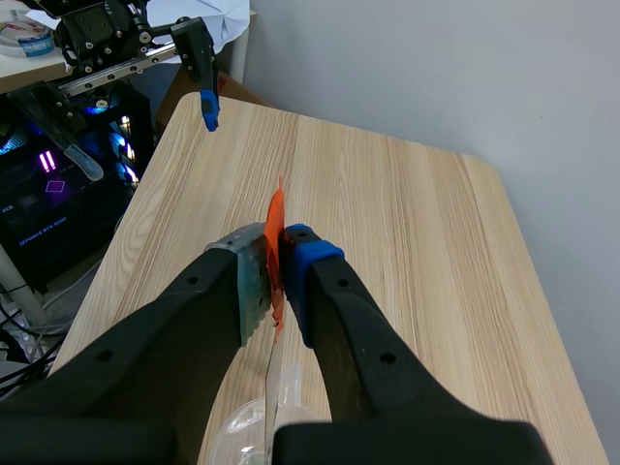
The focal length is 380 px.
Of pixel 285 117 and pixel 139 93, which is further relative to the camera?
pixel 139 93

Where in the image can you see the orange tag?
(276, 228)

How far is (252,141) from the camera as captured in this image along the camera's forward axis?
612 millimetres

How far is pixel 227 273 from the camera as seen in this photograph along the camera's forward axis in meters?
0.094

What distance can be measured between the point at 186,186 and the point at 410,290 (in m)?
0.337

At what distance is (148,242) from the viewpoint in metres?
0.458

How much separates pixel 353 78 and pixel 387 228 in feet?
1.355

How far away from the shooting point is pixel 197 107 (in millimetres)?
632

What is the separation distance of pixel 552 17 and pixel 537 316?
1.460 feet

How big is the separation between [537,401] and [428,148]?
0.451 m

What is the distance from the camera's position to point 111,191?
114.9 centimetres

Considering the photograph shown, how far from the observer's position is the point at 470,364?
46.0 centimetres

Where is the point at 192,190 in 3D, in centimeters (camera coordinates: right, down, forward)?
(-17.1, -5.5, 52.4)

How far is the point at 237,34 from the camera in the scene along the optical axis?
0.746 meters

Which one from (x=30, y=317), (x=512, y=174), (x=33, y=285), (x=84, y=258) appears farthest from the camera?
(x=84, y=258)

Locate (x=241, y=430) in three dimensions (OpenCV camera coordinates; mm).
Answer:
(-71, 192, 360)

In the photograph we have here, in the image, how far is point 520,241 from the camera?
61.9 cm
